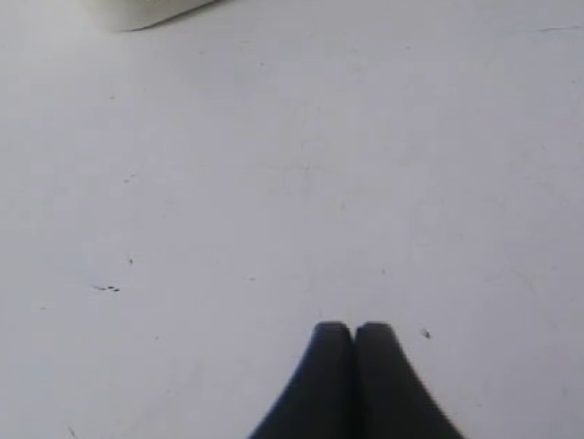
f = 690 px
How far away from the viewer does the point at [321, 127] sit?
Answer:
about 14.4 in
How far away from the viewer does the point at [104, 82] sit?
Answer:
about 17.9 in
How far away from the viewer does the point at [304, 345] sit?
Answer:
about 10.9 in
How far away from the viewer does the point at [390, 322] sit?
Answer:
about 10.7 in
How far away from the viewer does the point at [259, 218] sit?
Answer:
about 13.0 in
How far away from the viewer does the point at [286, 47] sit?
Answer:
about 16.8 in
